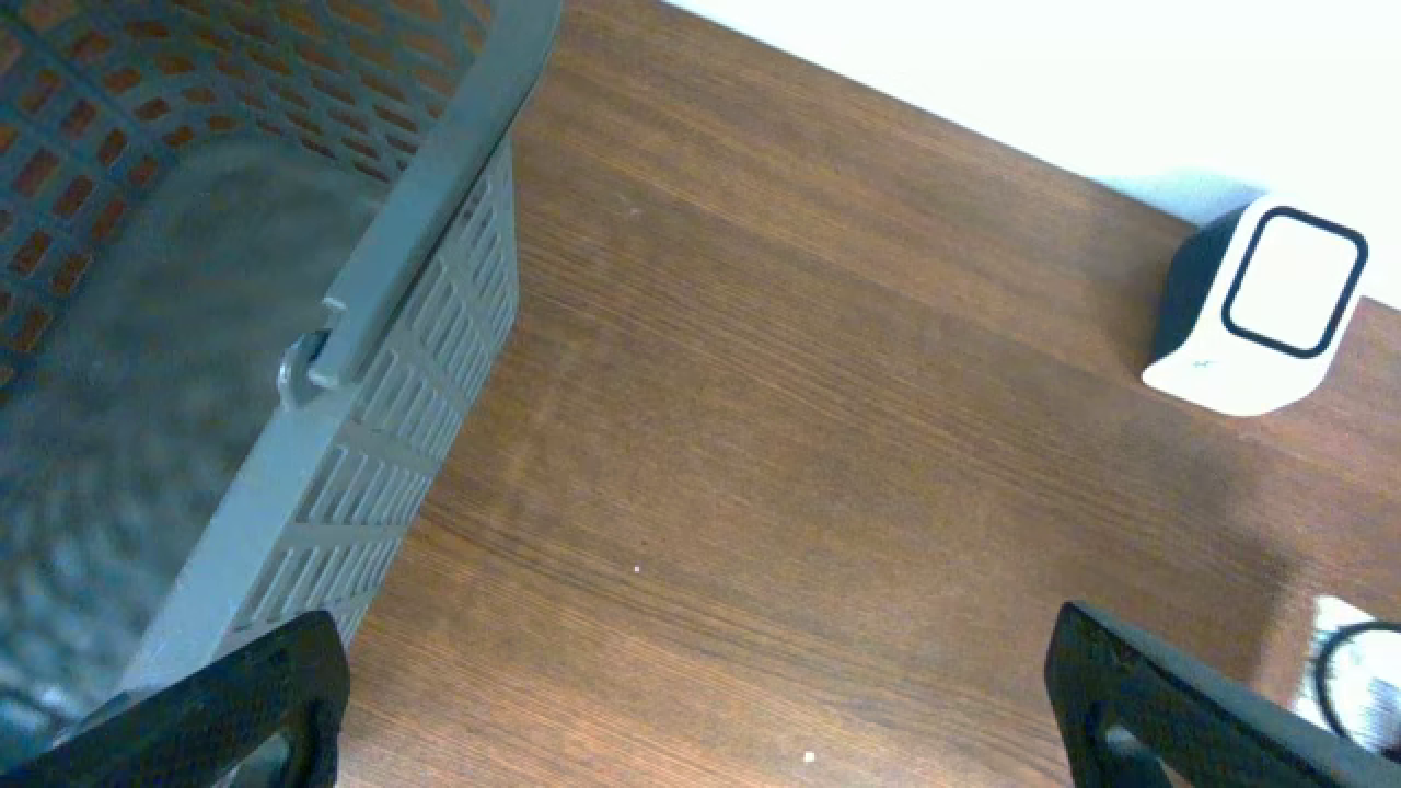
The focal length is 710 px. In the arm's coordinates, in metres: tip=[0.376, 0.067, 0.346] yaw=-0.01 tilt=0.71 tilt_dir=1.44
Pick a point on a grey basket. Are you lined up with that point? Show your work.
Grey basket: at (329, 351)
Spot straight below the gripper: (641, 591)
Gap right in the picture ≈ -0.092 m
Gap up in the picture ≈ 0.067 m
Picture right, in the arm's axes = (cos(yaw), sin(yaw)) = (cos(-0.01), sin(-0.01)) = (1.000, -0.010)
Picture up, in the arm's axes = (-sin(yaw), cos(yaw)) = (0.010, 1.000)
Move = gap right × picture right + gap up × picture up = -0.092 × (1.000, -0.010) + 0.067 × (0.010, 1.000) = (-0.091, 0.068) m
New position = tip + move = (0.376, 0.067) + (-0.091, 0.068) = (0.285, 0.135) m
Length of the move = √((-0.091)² + 0.068²) = 0.114 m
Lined up (within 0.02 m)? 0.114 ≥ 0.02, so no
